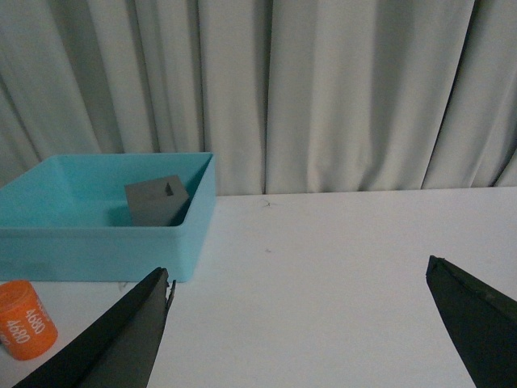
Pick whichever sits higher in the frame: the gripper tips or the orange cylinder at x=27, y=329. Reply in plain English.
The gripper tips are higher in the frame.
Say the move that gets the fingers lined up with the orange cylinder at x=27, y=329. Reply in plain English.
Shift 10.1 inches to the left and 8.8 inches down.
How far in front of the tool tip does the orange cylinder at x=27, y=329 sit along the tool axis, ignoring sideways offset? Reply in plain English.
Something like 5.8 inches.
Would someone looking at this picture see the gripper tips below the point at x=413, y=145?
Yes.
